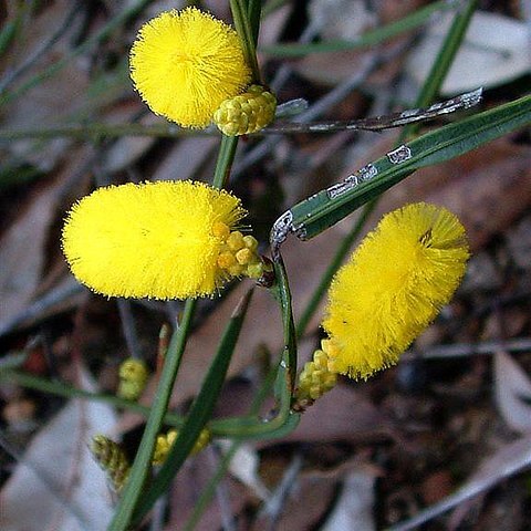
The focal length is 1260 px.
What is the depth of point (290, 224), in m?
0.111
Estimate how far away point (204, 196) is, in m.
0.109
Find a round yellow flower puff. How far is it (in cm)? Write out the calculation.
Position in the image: (151, 238)
Edge pixels: (64, 247), (237, 222)
Size in the image = √((237 − 64)² + (247 − 222)²) = 175 px
True size ≈ 1.5 cm
Distance = focal length × true size ÷ size in the image = 1260 × 1.5 ÷ 175 = 10.8 cm
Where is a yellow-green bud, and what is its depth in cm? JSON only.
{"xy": [246, 112], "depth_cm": 11.1}
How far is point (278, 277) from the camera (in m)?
0.115
